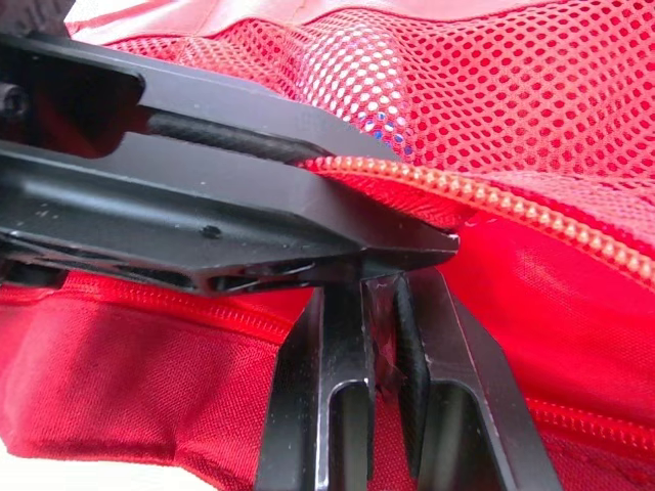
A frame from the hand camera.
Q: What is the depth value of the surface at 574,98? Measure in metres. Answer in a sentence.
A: I'd say 0.112m.
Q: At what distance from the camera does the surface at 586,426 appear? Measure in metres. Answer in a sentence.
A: It's 0.085m away.
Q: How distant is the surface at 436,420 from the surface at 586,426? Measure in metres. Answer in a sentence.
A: My estimate is 0.047m.
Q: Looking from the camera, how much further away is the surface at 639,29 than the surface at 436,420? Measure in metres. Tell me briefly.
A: Roughly 0.061m farther from the camera.
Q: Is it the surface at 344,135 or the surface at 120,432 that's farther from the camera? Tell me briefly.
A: The surface at 120,432.
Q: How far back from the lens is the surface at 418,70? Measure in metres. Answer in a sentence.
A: Its depth is about 0.113m.
